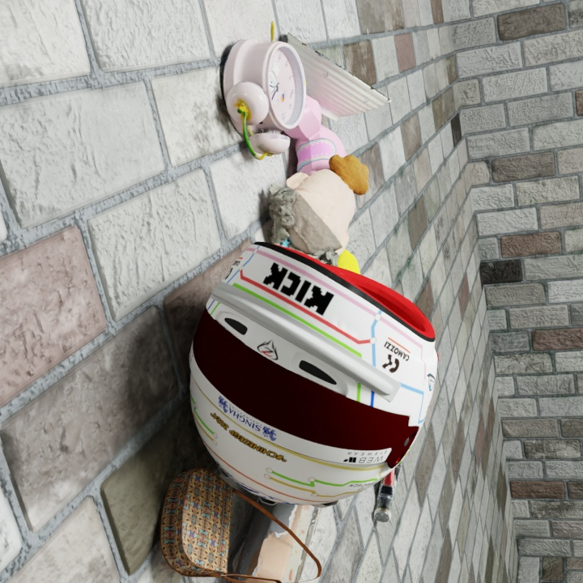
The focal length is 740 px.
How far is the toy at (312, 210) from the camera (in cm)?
97.0
